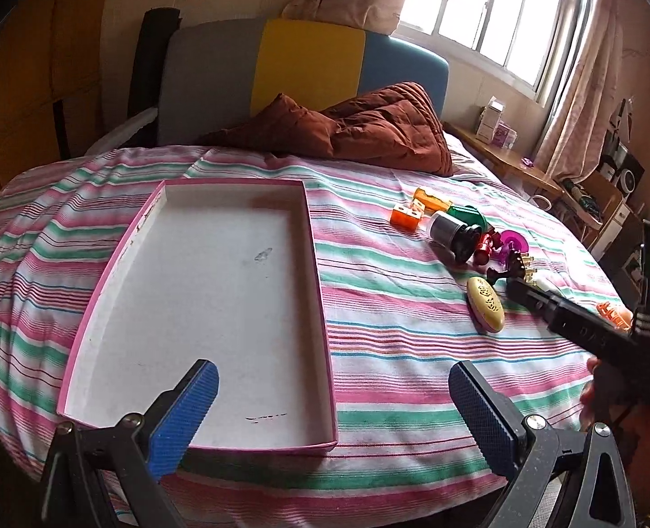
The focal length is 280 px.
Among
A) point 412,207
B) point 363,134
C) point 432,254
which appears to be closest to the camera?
point 432,254

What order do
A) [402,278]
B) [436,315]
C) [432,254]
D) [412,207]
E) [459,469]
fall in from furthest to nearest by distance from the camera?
1. [412,207]
2. [432,254]
3. [402,278]
4. [436,315]
5. [459,469]

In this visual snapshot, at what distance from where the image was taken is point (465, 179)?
2.012 feet

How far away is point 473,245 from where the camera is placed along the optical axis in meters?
0.34

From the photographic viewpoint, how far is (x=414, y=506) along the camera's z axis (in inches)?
4.90

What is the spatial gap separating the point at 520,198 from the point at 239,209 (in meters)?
0.75

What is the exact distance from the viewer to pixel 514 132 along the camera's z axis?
117.3 centimetres

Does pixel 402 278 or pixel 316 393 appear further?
pixel 402 278

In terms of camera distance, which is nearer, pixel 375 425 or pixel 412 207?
pixel 375 425

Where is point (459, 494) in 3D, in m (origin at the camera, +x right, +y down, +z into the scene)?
(0.096, 0.164, 0.129)

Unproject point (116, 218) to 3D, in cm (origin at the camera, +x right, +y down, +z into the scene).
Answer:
(-27.8, -6.5, 29.0)

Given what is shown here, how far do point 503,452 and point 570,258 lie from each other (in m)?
0.66

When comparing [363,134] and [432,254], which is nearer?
[432,254]

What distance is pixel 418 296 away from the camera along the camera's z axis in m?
0.27

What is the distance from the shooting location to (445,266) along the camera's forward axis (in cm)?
32.6

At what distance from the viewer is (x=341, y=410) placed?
17.1cm

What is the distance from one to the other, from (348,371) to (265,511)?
119mm

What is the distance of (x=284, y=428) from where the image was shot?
156 millimetres

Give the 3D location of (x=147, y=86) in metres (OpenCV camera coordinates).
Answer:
(-0.710, -0.724, 0.769)

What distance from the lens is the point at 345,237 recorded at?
1.040ft

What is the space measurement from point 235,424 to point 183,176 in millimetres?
351

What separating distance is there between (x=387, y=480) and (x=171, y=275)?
246 mm

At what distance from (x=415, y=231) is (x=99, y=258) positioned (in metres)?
0.41
